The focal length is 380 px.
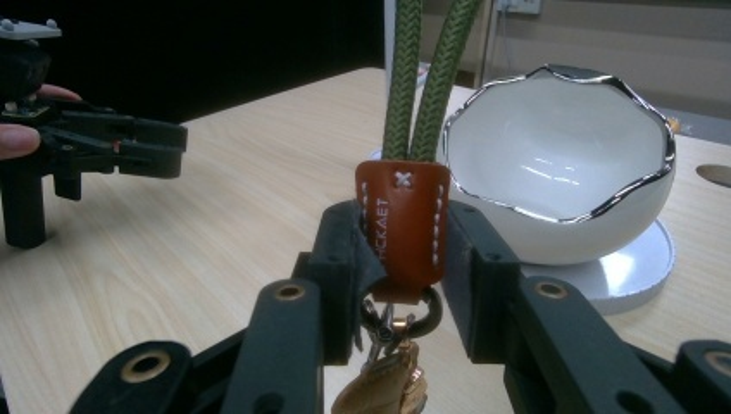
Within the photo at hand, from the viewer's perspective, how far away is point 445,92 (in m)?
0.086

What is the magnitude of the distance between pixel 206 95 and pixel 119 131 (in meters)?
0.375

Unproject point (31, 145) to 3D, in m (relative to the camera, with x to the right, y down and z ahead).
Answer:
(-0.209, -0.038, 0.233)

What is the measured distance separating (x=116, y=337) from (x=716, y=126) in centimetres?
189.4

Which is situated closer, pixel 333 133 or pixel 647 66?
pixel 333 133

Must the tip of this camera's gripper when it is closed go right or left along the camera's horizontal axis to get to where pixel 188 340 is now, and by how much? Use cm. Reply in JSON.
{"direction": "left", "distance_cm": 11.3}

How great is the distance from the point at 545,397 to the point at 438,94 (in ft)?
0.210

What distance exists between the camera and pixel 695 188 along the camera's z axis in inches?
13.27

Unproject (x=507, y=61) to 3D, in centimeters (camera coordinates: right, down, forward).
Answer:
(62.6, -63.7, 163.4)

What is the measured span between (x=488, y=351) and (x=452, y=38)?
0.068 metres

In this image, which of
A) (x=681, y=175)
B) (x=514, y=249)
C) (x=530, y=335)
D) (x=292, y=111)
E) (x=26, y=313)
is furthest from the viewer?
(x=292, y=111)

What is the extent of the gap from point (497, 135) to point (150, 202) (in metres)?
0.306

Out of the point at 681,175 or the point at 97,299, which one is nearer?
the point at 97,299

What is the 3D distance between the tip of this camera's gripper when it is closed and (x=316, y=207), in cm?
22.4

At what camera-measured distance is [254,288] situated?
25.3cm

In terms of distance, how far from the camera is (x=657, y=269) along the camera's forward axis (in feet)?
0.784

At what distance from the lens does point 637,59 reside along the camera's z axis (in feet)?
4.441

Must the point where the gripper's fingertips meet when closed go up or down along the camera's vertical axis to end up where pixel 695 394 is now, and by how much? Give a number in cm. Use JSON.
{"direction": "down", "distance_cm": 2.0}

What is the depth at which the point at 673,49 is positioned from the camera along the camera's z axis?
4.203ft

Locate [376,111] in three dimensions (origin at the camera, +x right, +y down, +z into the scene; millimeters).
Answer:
(16, -131, 516)

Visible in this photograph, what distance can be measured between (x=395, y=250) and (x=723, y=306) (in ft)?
0.864

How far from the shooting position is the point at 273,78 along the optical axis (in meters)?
0.727

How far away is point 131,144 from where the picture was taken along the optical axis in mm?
264

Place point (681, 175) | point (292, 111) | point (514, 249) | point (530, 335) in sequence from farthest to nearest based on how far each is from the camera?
1. point (292, 111)
2. point (681, 175)
3. point (514, 249)
4. point (530, 335)

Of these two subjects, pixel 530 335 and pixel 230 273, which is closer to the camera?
pixel 530 335

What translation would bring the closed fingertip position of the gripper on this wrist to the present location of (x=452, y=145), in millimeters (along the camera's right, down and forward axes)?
(50, -47, 139)

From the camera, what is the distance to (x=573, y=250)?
0.205m
